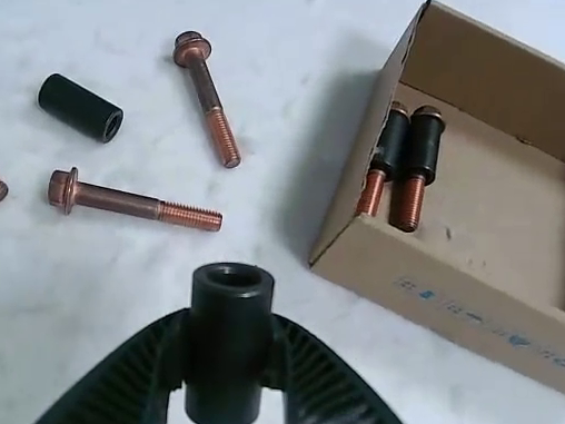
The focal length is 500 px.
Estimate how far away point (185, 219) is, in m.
0.214
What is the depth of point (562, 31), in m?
0.360
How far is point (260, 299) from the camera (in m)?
0.116
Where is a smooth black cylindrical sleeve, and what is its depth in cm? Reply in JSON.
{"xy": [226, 375], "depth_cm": 12.1}
